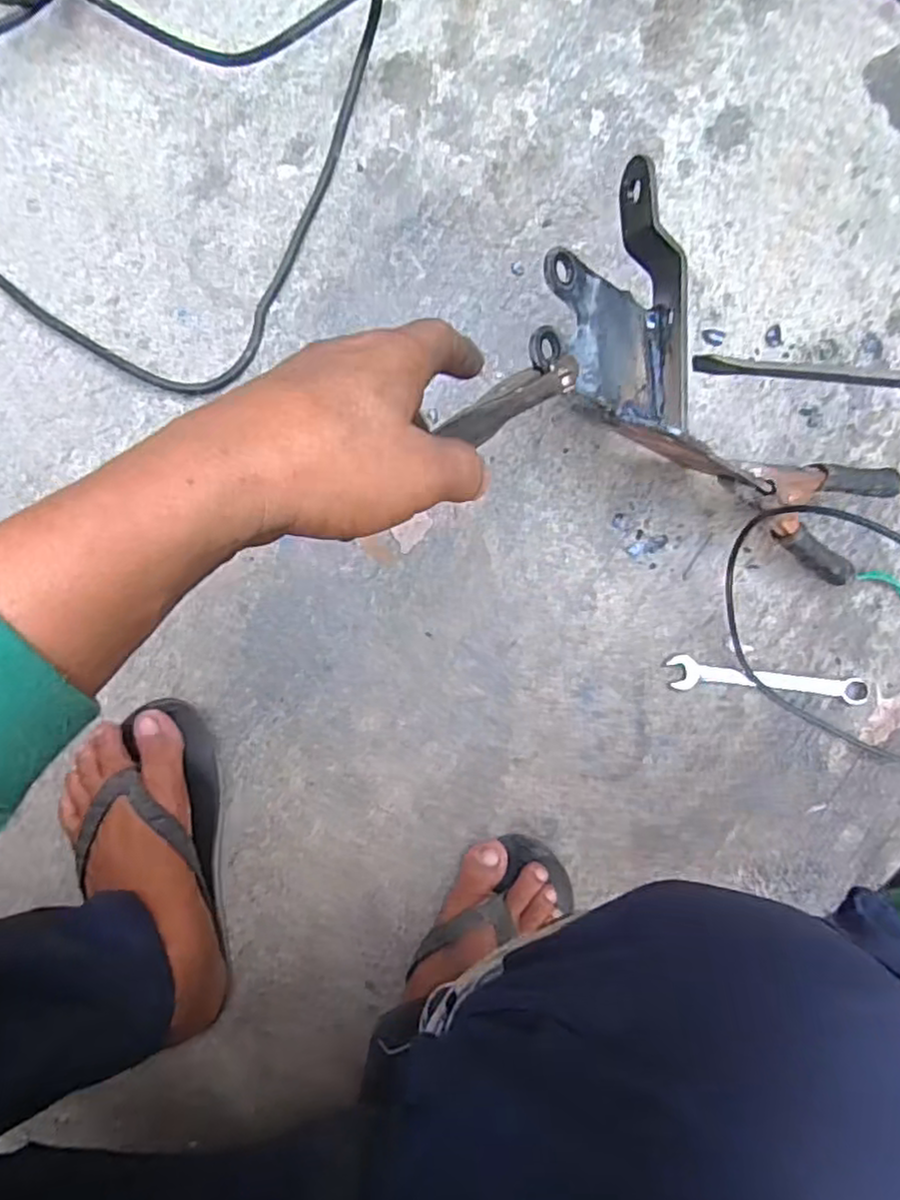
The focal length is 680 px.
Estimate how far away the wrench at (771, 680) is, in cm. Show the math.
Opposite edges: (665, 666), (869, 684)
Physical span parallel to the image plane ~ 16.3 cm
Apparent span = sqrt((869 - 665)**2 + (684 - 666)**2) = 205 px
Distance from the camera = focal length * physical span / apparent span = 680 * 16.3 / 205 = 54.1 cm
